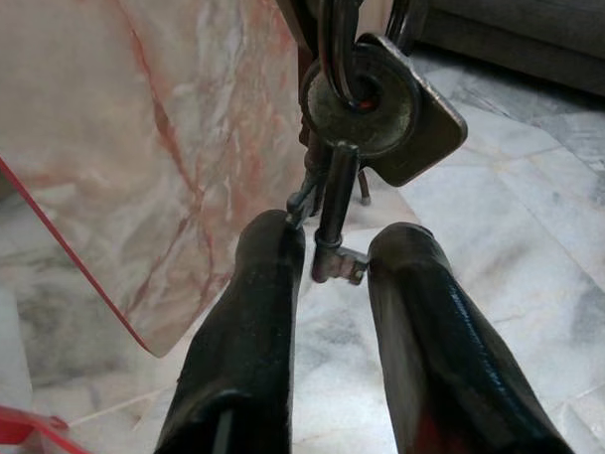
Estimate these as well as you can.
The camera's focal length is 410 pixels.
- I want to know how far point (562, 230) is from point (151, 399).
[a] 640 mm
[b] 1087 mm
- [b]
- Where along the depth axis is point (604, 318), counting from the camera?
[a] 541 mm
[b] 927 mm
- [b]
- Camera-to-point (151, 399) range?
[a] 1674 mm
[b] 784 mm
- [b]
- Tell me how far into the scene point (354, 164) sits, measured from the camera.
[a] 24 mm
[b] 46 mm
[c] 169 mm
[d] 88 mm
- [d]
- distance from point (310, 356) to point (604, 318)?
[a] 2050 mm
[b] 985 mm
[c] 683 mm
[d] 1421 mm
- [c]
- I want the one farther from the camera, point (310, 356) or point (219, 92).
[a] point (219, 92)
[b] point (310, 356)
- [b]
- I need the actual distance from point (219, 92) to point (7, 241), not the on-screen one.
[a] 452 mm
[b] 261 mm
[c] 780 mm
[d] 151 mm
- [c]
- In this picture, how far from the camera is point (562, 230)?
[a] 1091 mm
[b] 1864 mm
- [a]
